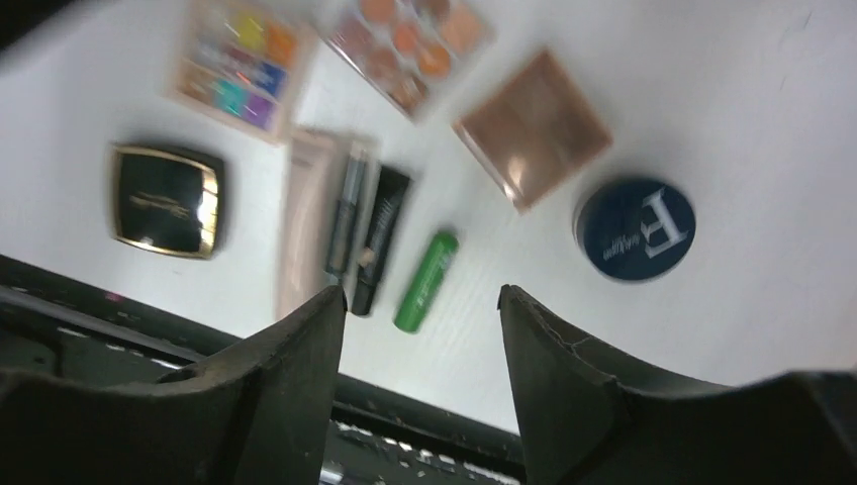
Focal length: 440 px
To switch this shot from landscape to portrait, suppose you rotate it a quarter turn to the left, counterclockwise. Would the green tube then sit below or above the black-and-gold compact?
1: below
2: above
2

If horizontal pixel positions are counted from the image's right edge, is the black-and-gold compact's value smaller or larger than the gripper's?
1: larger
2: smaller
1

